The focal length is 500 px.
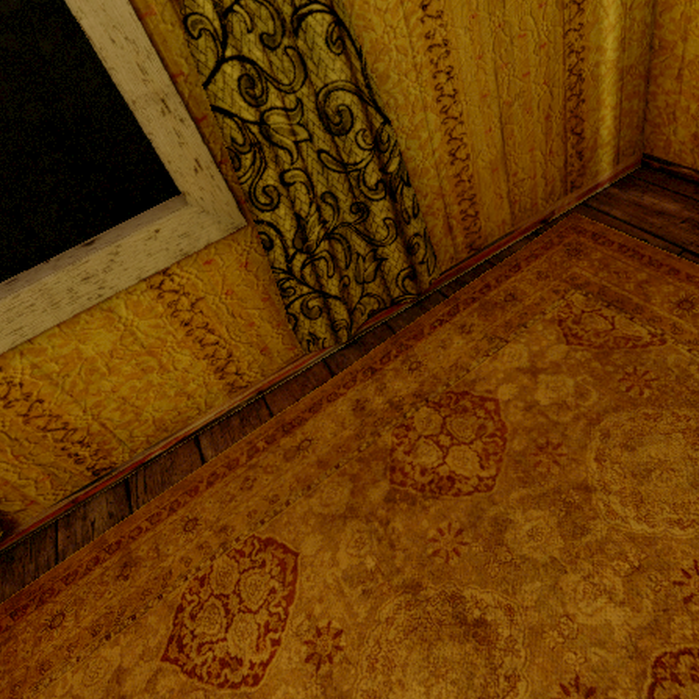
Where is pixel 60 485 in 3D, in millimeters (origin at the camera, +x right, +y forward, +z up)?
(-861, 1600, -396)

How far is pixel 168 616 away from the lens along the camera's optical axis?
1.33 meters

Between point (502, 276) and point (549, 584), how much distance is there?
1.00 m

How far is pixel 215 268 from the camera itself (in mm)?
1396

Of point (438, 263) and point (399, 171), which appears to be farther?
point (438, 263)

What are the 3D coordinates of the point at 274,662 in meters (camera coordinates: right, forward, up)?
(-0.16, 1.18, -0.67)

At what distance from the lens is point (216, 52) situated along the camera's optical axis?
993 mm

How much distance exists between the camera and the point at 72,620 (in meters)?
1.41

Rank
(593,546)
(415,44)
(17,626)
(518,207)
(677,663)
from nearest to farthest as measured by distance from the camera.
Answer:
(677,663) → (593,546) → (415,44) → (17,626) → (518,207)

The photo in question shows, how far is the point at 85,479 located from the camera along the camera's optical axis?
5.34ft

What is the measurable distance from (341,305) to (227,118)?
619mm

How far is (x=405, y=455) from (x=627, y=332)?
743 millimetres

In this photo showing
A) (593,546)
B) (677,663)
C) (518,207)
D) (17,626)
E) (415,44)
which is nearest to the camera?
(677,663)

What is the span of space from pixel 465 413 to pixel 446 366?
0.18 meters

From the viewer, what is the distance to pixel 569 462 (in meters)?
1.24

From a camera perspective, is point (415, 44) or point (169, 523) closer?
point (415, 44)

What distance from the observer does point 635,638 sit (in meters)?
0.99

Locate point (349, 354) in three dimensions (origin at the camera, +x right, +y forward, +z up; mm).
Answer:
(5, 1746, -7)

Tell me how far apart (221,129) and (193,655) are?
1206 millimetres

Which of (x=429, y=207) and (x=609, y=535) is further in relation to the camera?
(x=429, y=207)

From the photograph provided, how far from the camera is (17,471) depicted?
151 centimetres

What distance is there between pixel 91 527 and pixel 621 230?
2002 mm

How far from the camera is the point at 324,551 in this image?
130 centimetres
